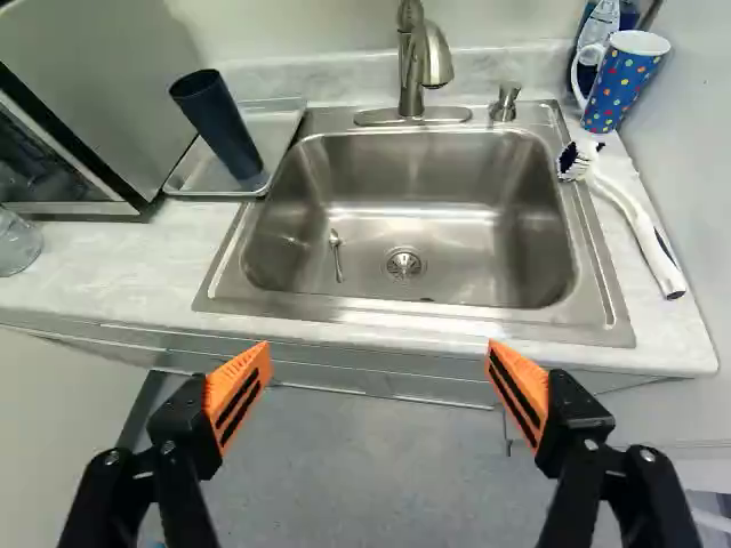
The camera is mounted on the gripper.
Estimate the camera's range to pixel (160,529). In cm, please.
97.5 centimeters
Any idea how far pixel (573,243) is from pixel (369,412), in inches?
38.1 inches
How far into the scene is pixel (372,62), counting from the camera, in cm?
59.7 centimeters
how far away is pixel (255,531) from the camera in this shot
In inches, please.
37.6 inches
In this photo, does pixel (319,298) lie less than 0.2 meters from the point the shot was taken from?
no
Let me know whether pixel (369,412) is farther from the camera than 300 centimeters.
no
